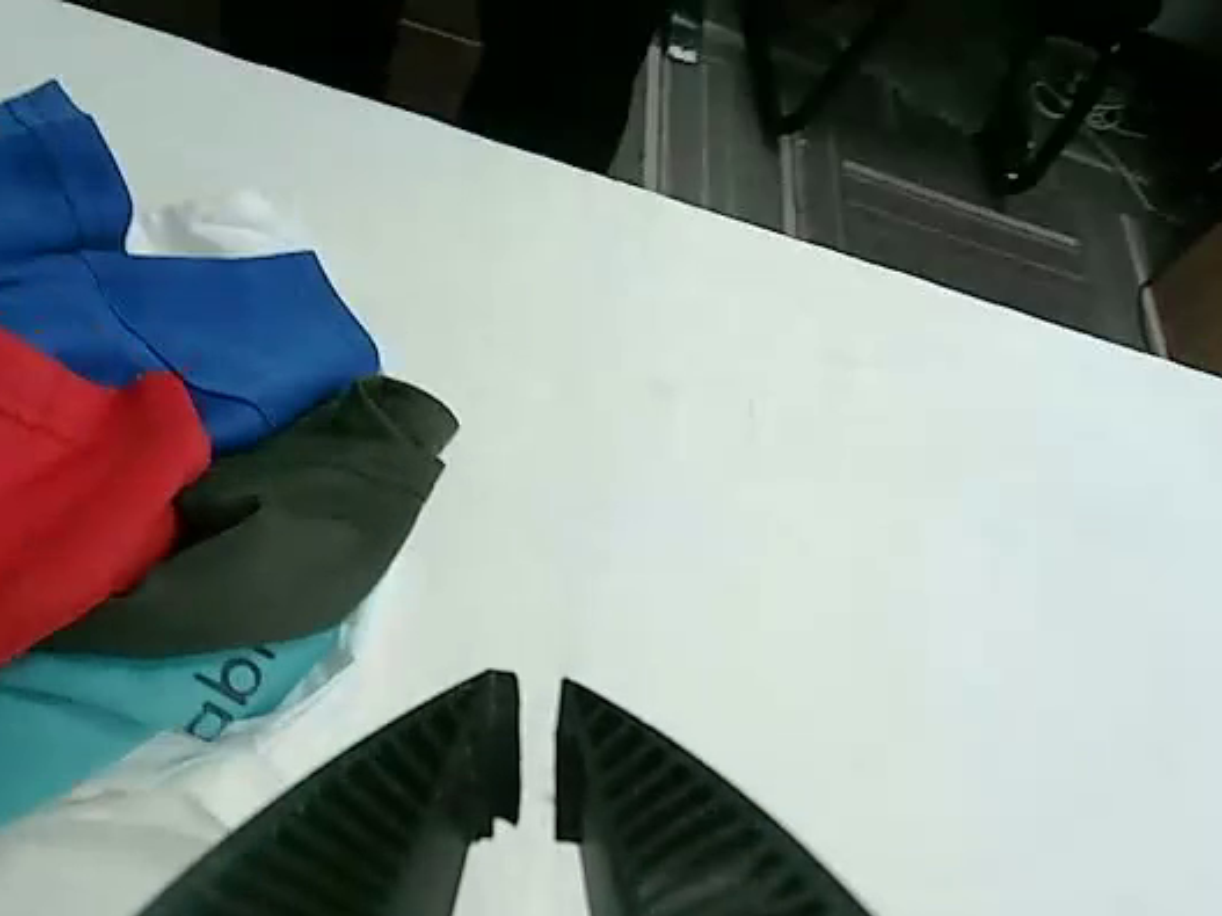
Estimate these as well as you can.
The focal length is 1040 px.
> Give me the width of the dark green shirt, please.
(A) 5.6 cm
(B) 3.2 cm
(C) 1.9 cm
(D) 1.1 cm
(A)
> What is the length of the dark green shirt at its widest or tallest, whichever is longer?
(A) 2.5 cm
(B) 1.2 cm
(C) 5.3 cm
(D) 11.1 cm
(D)
